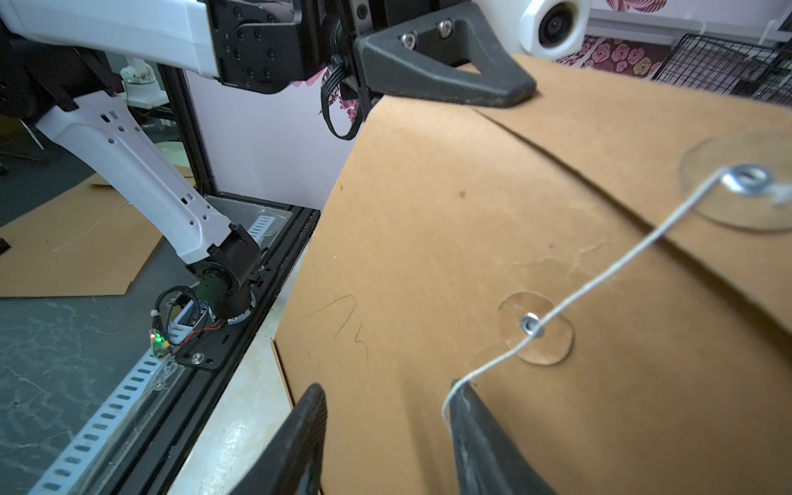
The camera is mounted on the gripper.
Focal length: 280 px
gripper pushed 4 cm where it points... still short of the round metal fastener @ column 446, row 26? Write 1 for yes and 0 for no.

1

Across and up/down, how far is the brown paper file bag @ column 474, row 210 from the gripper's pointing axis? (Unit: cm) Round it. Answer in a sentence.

The in-plane displacement from the gripper axis to the brown paper file bag @ column 474, row 210 amounts to 3 cm to the right and 5 cm up.

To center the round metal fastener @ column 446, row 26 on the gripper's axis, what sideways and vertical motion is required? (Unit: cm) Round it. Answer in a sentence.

In the gripper's frame, pointing the fingers straight at the round metal fastener @ column 446, row 26 calls for a shift of 3 cm to the right and 11 cm up.

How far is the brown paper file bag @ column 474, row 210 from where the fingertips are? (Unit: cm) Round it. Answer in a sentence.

Distance is 7 cm.

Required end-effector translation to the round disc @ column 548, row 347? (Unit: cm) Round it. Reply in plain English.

5 cm to the right, 2 cm up and 0 cm back, relative to the hand.

